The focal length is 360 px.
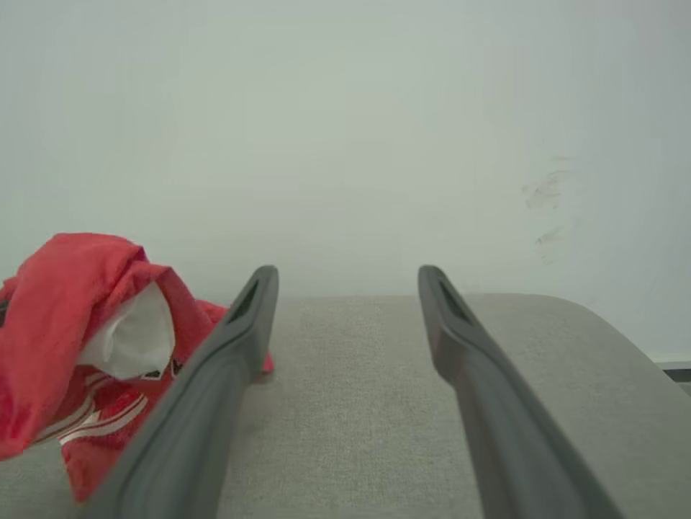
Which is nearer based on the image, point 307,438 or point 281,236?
point 307,438

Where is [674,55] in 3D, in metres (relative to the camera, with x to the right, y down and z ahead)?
(0.522, -0.322, 0.522)

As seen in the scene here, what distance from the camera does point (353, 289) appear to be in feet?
2.336

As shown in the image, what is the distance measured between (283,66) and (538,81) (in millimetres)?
409

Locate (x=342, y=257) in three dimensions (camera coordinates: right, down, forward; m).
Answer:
(-0.006, -0.004, 0.684)

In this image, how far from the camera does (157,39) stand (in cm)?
54.3

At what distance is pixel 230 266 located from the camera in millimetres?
698

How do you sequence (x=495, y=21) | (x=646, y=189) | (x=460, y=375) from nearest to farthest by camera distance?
(x=460, y=375)
(x=495, y=21)
(x=646, y=189)

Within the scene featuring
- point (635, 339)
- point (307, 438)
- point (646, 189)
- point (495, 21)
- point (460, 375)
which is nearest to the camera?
point (460, 375)

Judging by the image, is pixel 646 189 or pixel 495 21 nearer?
pixel 495 21

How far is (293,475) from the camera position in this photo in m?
0.265

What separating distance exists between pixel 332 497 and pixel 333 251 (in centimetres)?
46.6

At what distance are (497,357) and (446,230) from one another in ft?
1.987

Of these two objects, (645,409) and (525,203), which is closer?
(645,409)

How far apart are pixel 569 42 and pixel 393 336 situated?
0.526m

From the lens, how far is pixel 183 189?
63.7 centimetres

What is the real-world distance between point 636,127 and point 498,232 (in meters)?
0.277

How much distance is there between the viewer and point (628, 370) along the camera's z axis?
367mm

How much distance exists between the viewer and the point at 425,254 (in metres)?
0.675

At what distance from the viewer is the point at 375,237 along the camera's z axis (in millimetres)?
664

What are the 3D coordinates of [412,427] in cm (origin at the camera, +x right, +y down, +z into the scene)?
(5.8, 14.5, 30.3)

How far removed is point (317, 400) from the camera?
33.1cm

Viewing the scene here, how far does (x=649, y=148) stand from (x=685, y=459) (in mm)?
528
